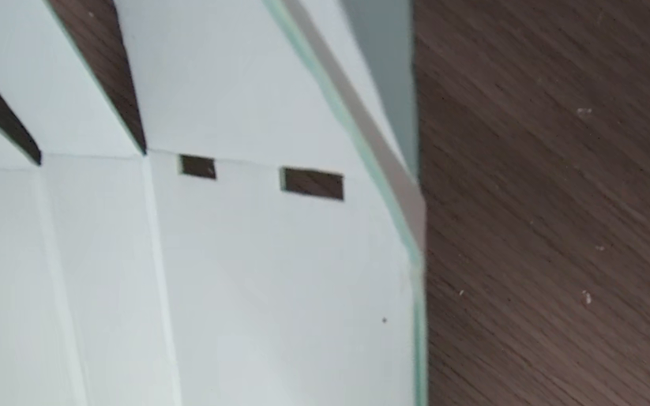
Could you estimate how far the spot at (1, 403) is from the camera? 19.1 centimeters.
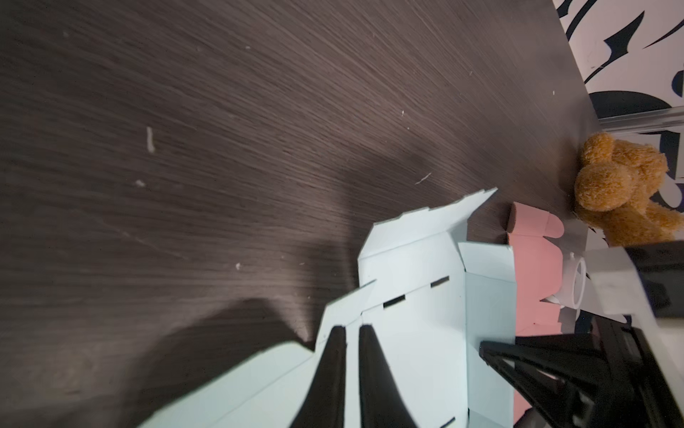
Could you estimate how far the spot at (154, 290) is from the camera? 10.8 centimeters.
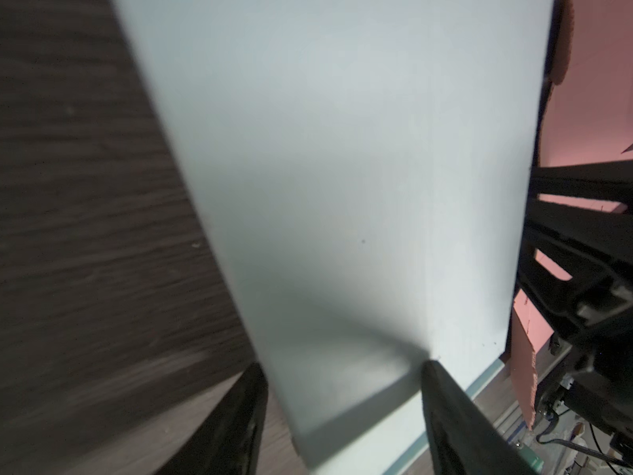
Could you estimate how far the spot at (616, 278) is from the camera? 8.3 centimeters.
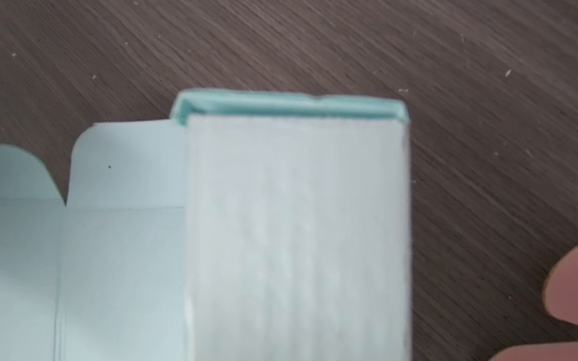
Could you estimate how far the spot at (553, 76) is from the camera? 14.2 centimeters.
